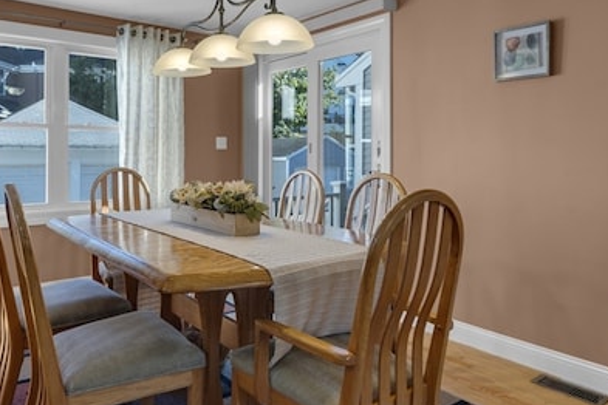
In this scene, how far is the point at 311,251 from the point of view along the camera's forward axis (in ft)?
5.91

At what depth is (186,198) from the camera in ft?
7.52

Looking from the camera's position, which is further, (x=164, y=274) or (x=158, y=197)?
(x=158, y=197)

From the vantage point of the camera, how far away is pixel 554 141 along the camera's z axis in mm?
2726

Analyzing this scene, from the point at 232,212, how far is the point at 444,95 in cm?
169

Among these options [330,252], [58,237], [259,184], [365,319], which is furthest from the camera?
[259,184]

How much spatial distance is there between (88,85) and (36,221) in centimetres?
110

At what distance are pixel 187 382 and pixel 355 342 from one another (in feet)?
2.13

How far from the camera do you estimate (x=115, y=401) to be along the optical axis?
4.97 feet

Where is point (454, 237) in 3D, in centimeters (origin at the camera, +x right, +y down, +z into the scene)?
(38, 9, 142)

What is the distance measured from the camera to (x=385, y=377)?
1.41m

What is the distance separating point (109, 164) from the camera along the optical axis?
12.6 ft

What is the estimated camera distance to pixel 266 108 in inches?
175

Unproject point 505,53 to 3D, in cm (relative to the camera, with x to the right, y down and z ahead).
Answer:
(104, -79, 286)

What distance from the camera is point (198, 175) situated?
4.35 metres

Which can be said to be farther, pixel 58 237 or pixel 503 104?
pixel 58 237

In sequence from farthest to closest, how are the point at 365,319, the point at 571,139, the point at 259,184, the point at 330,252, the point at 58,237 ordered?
the point at 259,184 > the point at 58,237 > the point at 571,139 > the point at 330,252 > the point at 365,319

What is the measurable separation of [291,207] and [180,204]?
0.87m

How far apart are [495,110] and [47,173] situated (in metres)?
2.97

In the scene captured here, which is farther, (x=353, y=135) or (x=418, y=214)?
(x=353, y=135)

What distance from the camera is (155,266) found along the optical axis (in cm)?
153

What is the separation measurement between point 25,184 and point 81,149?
474mm

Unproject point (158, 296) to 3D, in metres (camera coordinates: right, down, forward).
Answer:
(-0.70, 0.45, 2.46)
